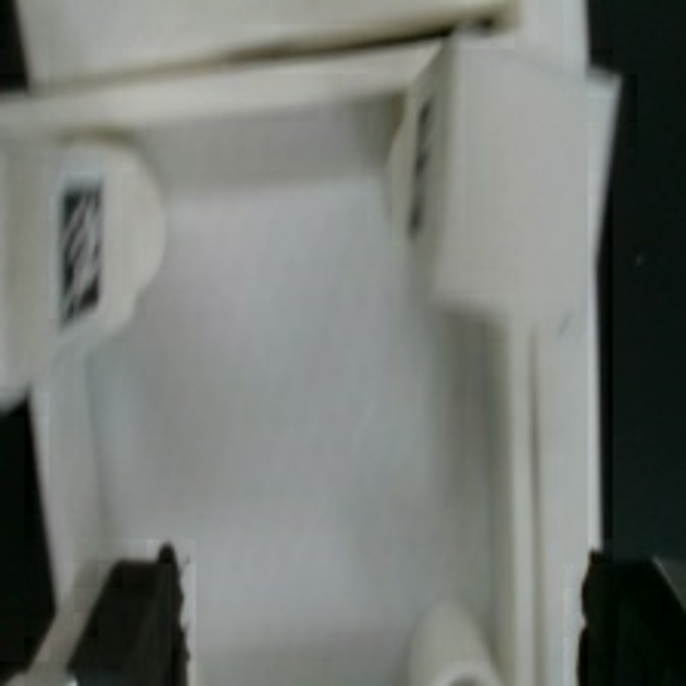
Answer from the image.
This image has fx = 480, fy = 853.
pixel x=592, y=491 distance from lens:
17 cm.
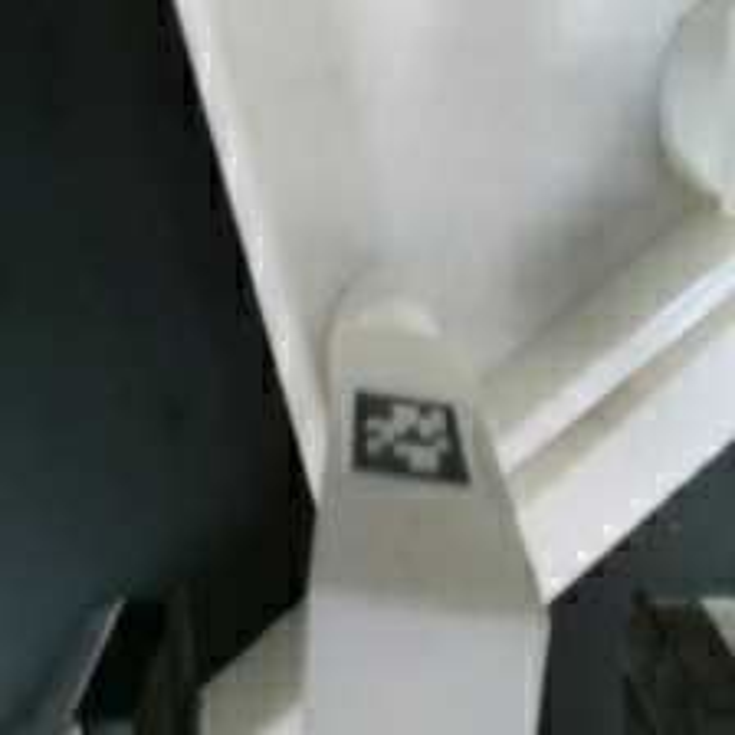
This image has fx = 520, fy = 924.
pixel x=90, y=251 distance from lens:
15 cm.
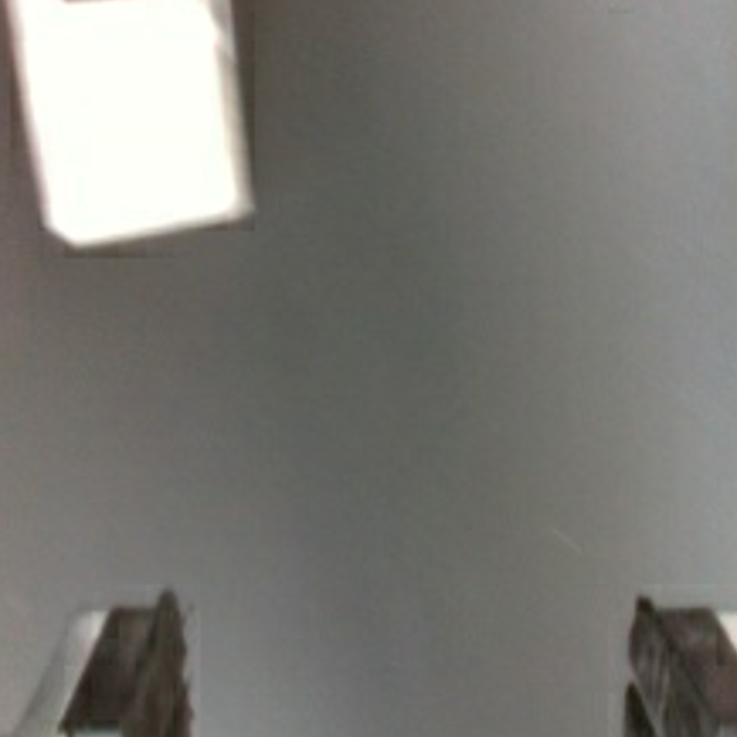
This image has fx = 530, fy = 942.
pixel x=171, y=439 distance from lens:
14 cm.
